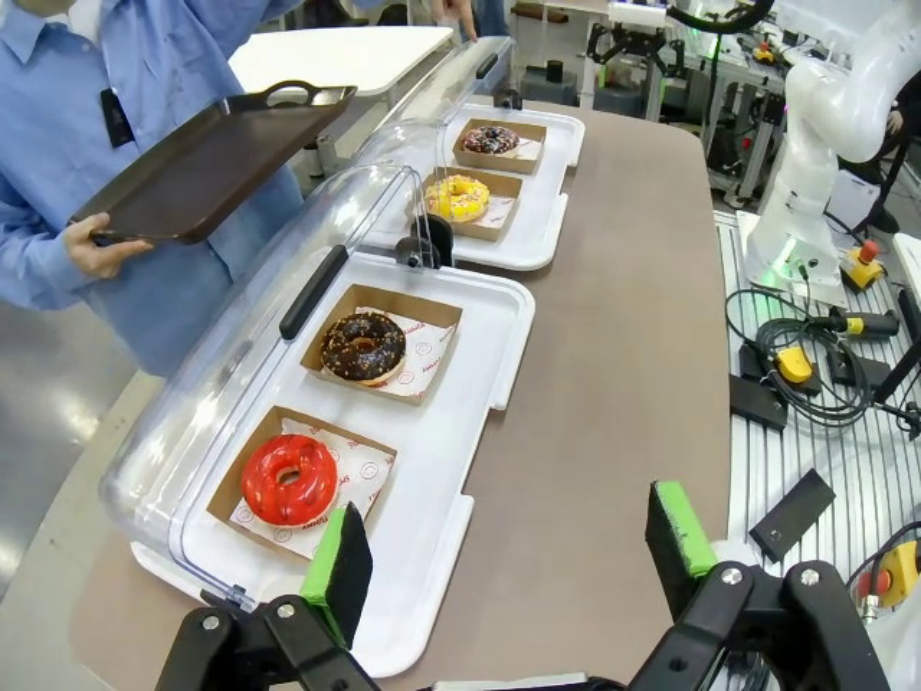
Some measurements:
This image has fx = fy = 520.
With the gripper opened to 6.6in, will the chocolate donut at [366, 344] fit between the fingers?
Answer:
yes
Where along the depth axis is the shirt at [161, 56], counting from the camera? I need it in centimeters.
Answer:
46.7cm
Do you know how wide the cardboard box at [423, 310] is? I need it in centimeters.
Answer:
14.5cm
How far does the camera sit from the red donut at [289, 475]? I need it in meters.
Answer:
0.455m
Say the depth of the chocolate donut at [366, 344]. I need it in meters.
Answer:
0.547m
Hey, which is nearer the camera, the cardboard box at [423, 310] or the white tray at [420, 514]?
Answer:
the white tray
